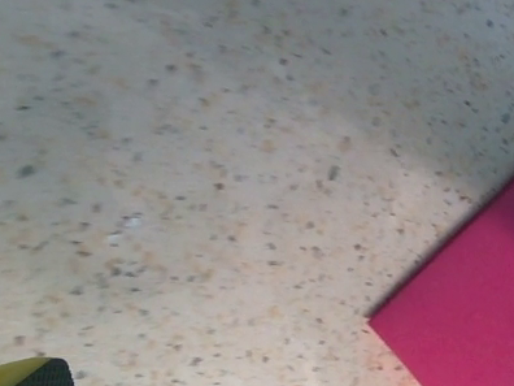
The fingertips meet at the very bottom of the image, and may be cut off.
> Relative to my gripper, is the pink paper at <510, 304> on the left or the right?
right
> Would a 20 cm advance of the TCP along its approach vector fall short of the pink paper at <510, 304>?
no
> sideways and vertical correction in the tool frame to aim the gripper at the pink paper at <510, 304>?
right 8.5 cm, then down 6.8 cm
